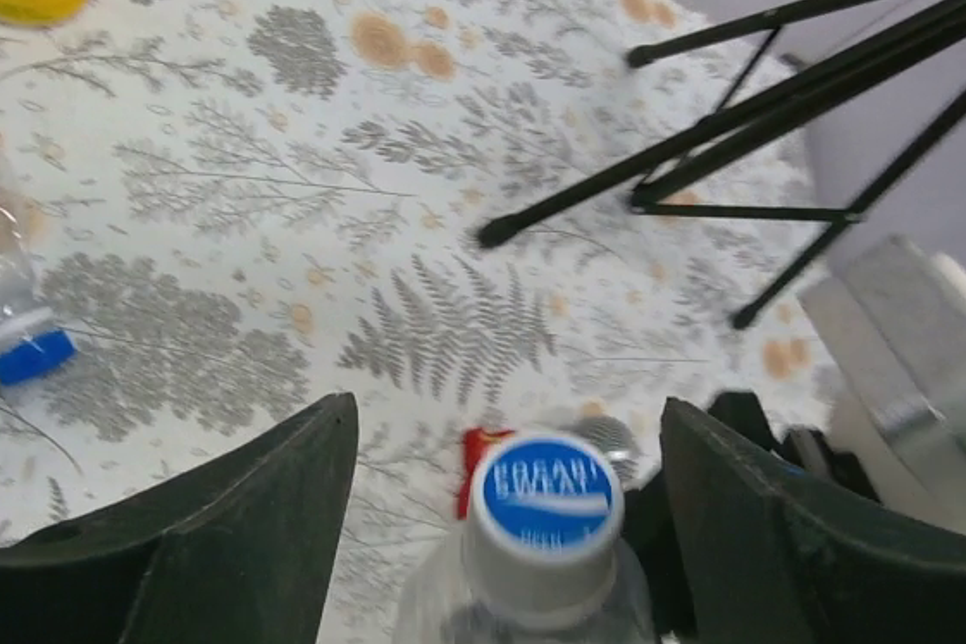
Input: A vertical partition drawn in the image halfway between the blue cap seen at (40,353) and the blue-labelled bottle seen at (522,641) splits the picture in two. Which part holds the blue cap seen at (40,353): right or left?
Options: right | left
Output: left
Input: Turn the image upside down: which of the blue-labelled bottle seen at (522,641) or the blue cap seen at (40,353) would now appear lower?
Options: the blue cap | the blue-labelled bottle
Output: the blue cap
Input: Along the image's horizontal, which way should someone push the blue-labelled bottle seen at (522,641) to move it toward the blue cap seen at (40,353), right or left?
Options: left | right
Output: left
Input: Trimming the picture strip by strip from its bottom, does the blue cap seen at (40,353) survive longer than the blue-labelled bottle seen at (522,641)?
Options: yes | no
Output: yes
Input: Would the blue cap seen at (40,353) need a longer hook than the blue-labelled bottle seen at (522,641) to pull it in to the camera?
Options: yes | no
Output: yes
